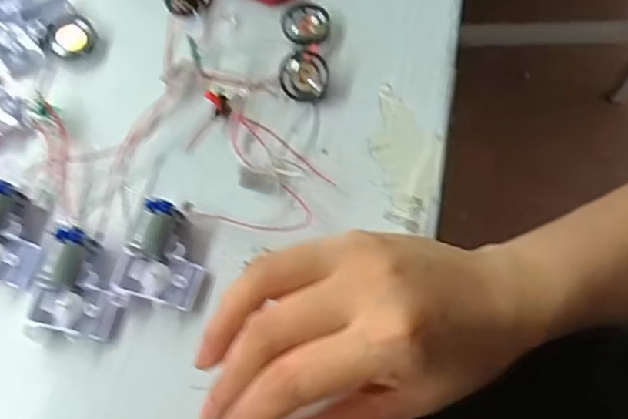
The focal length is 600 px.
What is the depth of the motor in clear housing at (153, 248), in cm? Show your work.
Endpoints: (168, 200), (126, 297)
Physical size ~ 4.9 cm
Size in the image = sqrt((168 - 126)**2 + (297 - 200)**2) = 106 px
Distance from the camera = focal length * physical size / size in the image = 600 * 4.9 / 106 = 27.7 cm
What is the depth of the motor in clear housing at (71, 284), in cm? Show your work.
Endpoints: (81, 229), (51, 332)
Physical size ~ 4.9 cm
Size in the image = sqrt((81 - 51)**2 + (332 - 229)**2) = 107 px
Distance from the camera = focal length * physical size / size in the image = 600 * 4.9 / 107 = 27.5 cm
